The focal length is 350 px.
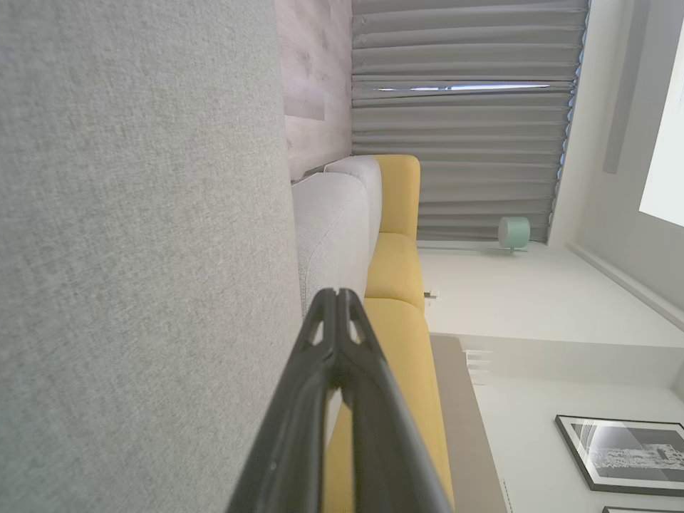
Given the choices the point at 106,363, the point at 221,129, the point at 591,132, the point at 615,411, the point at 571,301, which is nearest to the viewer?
the point at 106,363

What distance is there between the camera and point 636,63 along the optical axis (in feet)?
9.139

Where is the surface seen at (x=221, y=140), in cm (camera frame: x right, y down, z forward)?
(-7.6, -7.4, 22.1)

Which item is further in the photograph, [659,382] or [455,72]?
[455,72]

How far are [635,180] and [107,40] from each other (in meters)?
3.564

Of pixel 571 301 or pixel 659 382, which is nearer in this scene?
pixel 659 382

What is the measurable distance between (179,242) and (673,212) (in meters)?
3.146

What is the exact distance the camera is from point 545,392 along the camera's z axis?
1.929 metres

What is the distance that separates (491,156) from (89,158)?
3.778 m

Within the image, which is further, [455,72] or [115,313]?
[455,72]

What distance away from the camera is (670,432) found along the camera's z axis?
1.622 meters

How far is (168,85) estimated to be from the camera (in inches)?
6.67

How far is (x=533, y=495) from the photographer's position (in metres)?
1.341

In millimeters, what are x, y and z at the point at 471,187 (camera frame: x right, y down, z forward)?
(1300, -699, 3557)

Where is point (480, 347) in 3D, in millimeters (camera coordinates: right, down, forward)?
(799, 526, 1999)

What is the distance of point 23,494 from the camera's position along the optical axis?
102 mm

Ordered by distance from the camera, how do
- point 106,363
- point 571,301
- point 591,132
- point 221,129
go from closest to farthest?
point 106,363 → point 221,129 → point 571,301 → point 591,132

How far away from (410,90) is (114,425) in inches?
145.48

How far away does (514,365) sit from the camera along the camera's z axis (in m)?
2.007

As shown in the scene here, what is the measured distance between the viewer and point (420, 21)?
3.179 meters

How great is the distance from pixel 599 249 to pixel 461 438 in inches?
105.10

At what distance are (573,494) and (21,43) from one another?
1.920 m

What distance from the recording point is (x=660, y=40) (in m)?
2.527
